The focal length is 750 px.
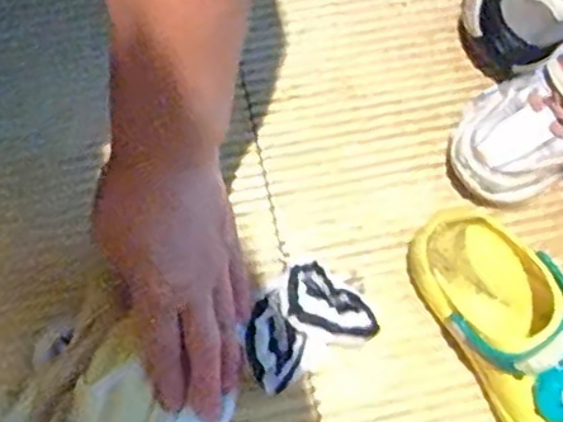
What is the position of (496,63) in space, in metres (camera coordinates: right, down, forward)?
(0.155, -0.106, 0.539)

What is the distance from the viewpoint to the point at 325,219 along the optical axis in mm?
515

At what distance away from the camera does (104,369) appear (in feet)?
1.42

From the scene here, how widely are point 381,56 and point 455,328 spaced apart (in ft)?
0.69

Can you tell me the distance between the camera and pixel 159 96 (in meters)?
0.34

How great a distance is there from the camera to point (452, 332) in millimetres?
473

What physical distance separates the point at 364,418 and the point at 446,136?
0.20 m

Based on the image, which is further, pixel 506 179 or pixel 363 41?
pixel 363 41

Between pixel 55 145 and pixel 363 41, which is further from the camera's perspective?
pixel 363 41

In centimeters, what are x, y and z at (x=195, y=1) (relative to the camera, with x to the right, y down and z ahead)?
(-3.6, -8.8, 30.8)

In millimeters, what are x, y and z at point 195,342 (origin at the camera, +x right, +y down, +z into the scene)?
(-49, 75, 432)

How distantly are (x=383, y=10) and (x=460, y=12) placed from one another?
0.06 metres

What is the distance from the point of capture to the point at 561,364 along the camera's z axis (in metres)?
0.44

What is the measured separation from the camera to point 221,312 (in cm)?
43.9

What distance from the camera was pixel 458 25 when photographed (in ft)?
1.85

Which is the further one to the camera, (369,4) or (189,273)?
(369,4)

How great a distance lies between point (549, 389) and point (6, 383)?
32.3cm

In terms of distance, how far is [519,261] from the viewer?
48.5cm

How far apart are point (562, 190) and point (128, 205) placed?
31.0 centimetres

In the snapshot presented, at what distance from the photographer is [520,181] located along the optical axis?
492mm

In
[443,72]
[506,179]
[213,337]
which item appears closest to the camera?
[213,337]

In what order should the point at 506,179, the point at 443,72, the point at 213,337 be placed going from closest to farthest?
the point at 213,337, the point at 506,179, the point at 443,72

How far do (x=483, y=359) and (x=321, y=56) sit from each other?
24.2 cm
